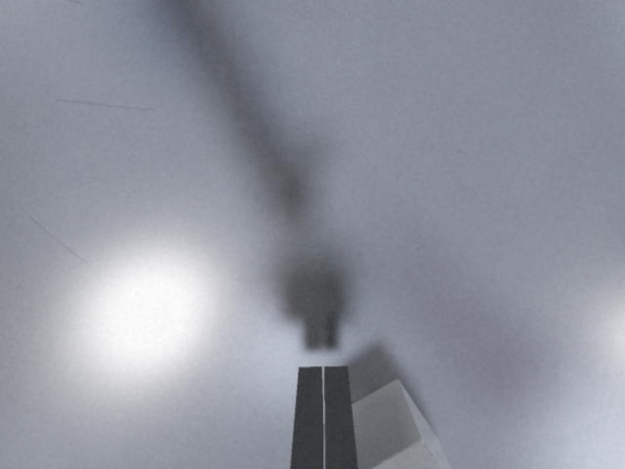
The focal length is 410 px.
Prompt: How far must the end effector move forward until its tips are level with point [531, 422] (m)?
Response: 0.02

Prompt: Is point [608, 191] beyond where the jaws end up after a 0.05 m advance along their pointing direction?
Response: no

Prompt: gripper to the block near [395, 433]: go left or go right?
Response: right

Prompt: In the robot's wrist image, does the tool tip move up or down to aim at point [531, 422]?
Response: down

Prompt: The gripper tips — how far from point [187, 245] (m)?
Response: 0.07

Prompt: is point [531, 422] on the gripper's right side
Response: yes

